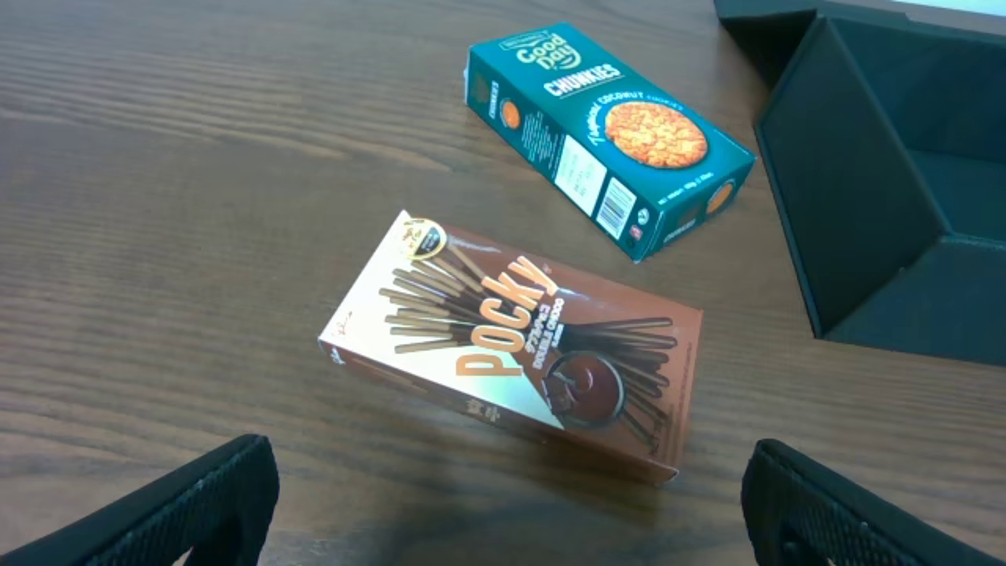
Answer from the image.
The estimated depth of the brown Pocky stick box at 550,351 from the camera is 0.207 meters.
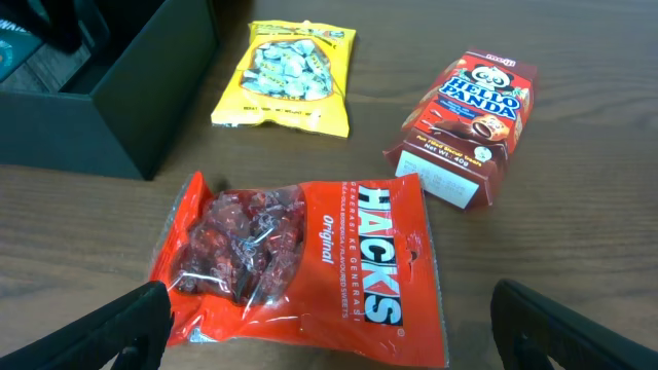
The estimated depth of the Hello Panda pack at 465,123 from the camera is 0.233 meters.
